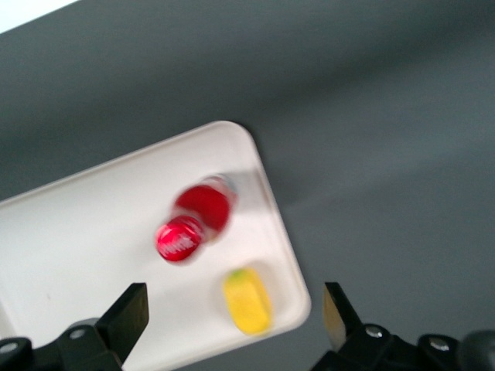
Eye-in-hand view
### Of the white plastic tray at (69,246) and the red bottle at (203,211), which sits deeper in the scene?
the white plastic tray

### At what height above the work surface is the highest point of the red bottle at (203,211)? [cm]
16.6 centimeters

